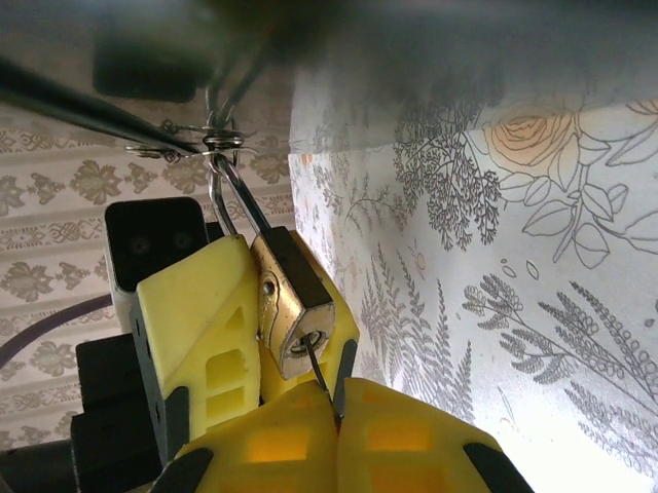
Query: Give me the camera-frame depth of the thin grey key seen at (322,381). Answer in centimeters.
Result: It's about 9 centimeters away.
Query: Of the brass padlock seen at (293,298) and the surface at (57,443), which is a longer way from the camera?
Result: It would be the surface at (57,443).
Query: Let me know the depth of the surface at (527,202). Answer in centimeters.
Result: Roughly 10 centimeters.
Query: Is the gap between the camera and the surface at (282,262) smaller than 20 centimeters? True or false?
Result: True.
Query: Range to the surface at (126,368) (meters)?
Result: 0.15 meters, roughly.
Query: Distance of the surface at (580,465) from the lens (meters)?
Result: About 0.10 meters.
